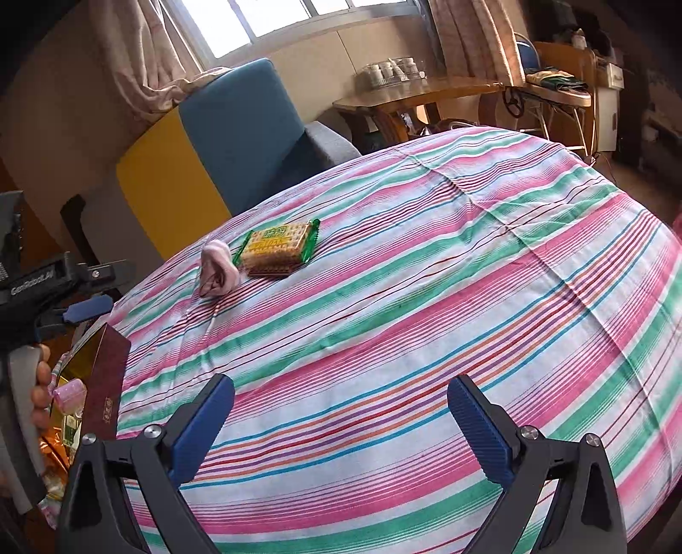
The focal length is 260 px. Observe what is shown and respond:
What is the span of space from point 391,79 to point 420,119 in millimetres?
292

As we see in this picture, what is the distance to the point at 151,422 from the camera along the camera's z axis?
0.199m

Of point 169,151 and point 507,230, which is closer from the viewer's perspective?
point 507,230

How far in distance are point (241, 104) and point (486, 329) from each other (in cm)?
95.8

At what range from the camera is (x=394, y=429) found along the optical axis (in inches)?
5.28

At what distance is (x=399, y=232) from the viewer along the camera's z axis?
23.8cm

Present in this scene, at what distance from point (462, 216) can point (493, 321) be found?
119mm

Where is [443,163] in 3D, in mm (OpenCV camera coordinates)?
(134, -177, 290)

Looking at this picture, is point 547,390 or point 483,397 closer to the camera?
point 483,397

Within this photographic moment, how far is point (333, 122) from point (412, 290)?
1.139 meters

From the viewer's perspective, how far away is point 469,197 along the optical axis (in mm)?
233

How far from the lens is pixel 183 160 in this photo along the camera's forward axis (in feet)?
2.374

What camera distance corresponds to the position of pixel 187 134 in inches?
26.69

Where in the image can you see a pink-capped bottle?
(70, 394)

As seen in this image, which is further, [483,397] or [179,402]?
[179,402]

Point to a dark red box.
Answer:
[105,375]

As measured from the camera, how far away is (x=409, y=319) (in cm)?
17.7

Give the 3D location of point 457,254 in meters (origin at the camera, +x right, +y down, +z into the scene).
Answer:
(0.095, -0.037, 0.196)

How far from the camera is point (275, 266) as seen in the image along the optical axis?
27.2 centimetres
